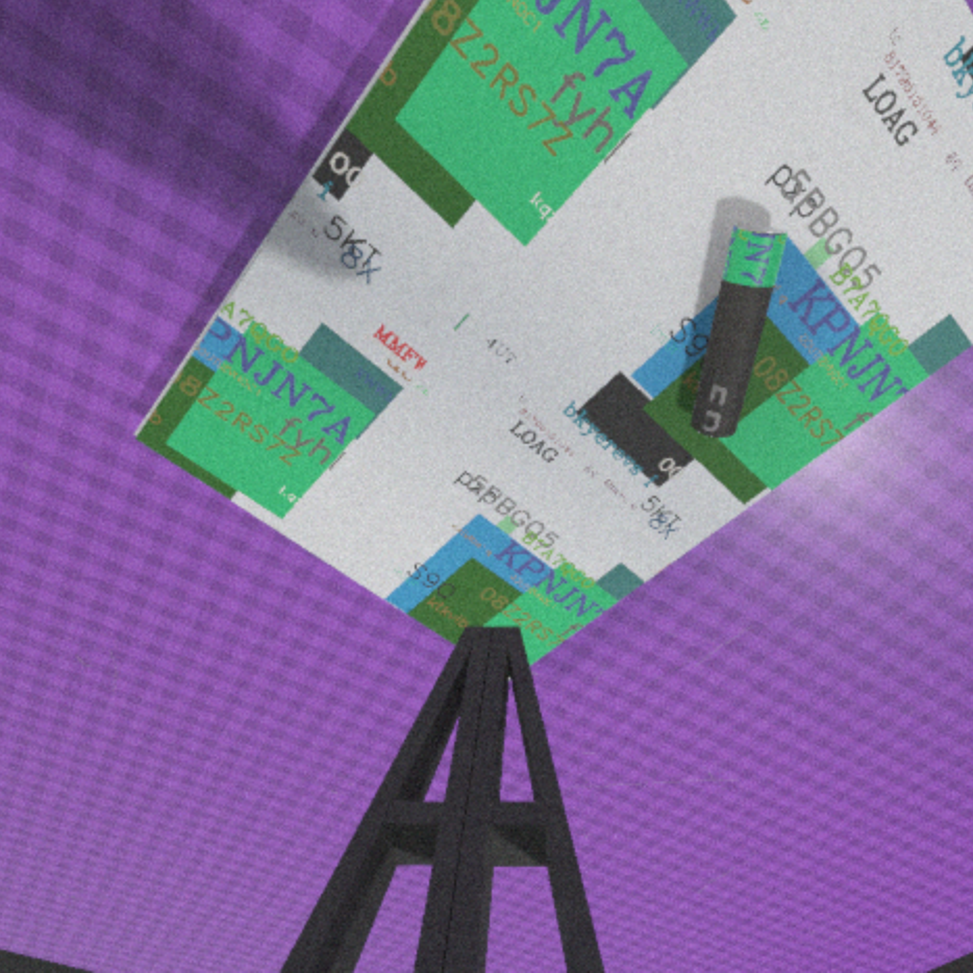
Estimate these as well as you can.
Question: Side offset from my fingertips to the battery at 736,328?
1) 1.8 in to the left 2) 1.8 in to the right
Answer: 2) 1.8 in to the right

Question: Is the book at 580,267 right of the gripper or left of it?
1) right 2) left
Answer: 1) right

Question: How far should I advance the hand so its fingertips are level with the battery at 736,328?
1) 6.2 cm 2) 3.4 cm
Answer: 1) 6.2 cm

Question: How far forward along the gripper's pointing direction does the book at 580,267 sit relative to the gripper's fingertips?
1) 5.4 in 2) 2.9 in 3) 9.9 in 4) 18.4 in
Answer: 2) 2.9 in

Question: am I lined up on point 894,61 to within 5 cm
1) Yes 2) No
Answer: 2) No

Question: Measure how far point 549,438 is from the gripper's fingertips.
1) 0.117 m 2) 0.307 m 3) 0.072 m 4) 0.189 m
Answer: 3) 0.072 m

